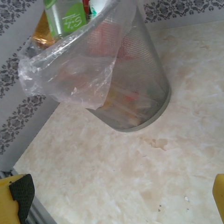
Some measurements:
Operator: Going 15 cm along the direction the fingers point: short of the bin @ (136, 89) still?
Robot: Yes.
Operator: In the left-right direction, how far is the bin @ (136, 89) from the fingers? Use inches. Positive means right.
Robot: 1.2
